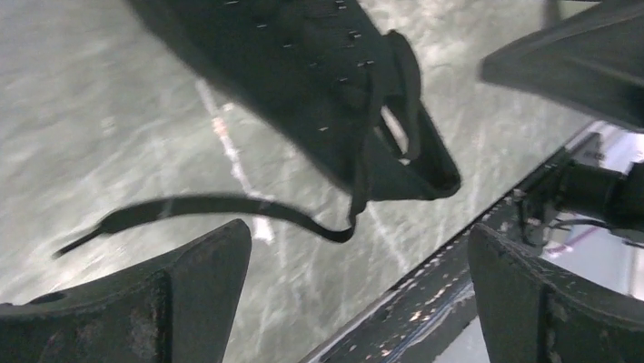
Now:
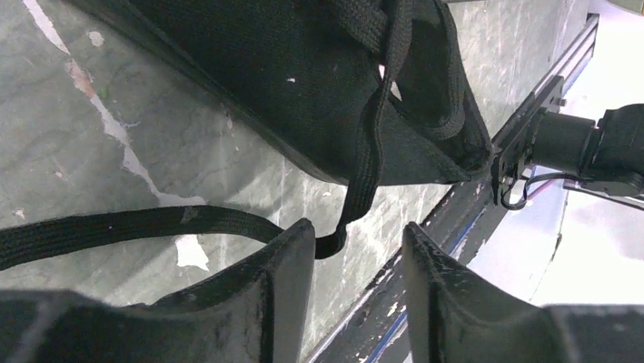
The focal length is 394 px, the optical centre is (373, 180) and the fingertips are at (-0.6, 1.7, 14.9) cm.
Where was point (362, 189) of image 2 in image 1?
[359, 195]
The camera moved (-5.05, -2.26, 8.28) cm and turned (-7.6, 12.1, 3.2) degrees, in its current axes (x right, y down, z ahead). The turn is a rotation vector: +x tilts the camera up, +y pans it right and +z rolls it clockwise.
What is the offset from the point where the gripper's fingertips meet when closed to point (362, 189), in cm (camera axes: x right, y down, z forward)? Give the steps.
Same point in image 1: (359, 195)
Lens distortion: small
With the camera's turn undone = (359, 195) rotated by (7.6, -12.1, -3.2) degrees = (273, 145)
Shift in x = 273 − 362 = -89 px
Pixels from centre = 273 − 373 = -100 px
Depth = (focal length × move right − pixels from centre × move ahead) ÷ shift = (394 × (-5.05) − (-100) × 8.28) ÷ (-89) = (-1989.7 − (-828)) ÷ (-89) = -1161.7 ÷ (-89) = 13.1 cm
Right of the camera = (x − centre x) × depth ÷ focal length = (362 − 373) × 13.1 ÷ 394 = -0.4 cm
Down from the camera = (y − centre y) × depth ÷ focal length = (189 − 180) × 13.1 ÷ 394 = 0.3 cm
From the fingertips = (right, down, depth) − fingertips = (-0.4, 0.3, 13.1) − (-0.6, 1.7, 14.9) = (0.2, -1.4, -1.8) cm
Would the fingertips close on that exact spot? no
